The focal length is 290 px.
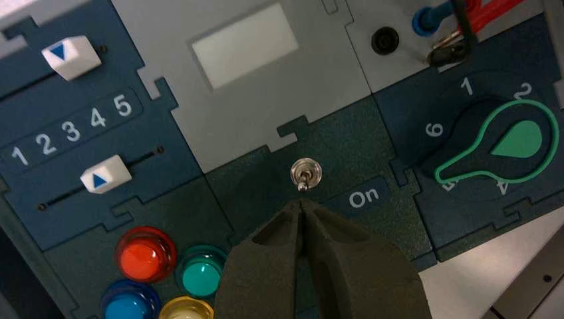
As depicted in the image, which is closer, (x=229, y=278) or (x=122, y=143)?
(x=229, y=278)

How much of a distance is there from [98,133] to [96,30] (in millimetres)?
50

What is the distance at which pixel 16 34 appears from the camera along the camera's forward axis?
13.7 cm

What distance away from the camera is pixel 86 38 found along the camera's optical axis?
135 millimetres

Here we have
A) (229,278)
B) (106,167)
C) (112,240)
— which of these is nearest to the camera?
(229,278)

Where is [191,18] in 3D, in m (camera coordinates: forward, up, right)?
(0.141, 0.070, -0.044)

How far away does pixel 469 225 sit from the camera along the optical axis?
0.17 metres

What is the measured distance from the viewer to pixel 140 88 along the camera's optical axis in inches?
5.69

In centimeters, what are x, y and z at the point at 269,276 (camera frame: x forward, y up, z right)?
(7.2, -2.9, -0.3)

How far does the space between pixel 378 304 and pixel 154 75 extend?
13.9cm

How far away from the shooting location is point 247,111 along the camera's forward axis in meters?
0.15

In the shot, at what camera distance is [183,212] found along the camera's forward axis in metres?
0.16

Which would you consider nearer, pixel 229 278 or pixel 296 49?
pixel 229 278

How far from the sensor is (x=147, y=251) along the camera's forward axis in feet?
0.49

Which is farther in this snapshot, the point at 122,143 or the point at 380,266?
the point at 122,143

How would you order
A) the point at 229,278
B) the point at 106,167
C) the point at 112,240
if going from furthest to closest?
the point at 112,240, the point at 106,167, the point at 229,278

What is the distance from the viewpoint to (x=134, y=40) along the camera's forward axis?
0.14m

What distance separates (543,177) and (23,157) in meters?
0.28

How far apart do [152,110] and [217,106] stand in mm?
33

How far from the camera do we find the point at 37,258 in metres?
0.16

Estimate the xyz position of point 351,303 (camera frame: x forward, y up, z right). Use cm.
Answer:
(6.9, -3.4, 1.7)

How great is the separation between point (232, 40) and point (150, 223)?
10.6 cm

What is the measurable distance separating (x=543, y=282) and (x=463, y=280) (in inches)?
8.00
